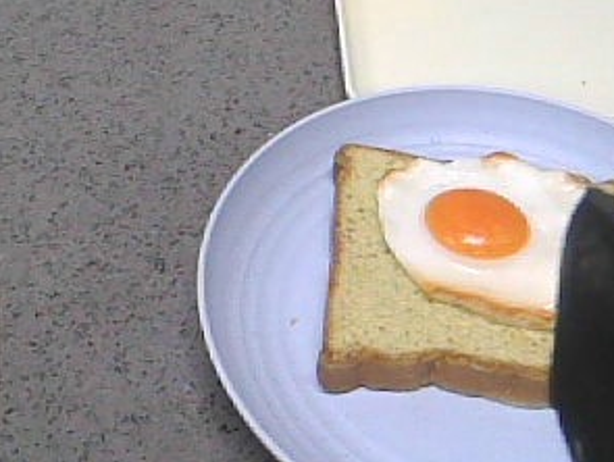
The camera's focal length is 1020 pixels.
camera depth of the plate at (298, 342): 40 centimeters
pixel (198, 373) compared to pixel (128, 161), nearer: pixel (198, 373)
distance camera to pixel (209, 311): 38 centimeters
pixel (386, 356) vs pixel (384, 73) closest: pixel (386, 356)
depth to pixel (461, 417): 39 centimeters
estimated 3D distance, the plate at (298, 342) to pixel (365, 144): 10 centimeters
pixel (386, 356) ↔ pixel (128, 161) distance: 17 centimeters
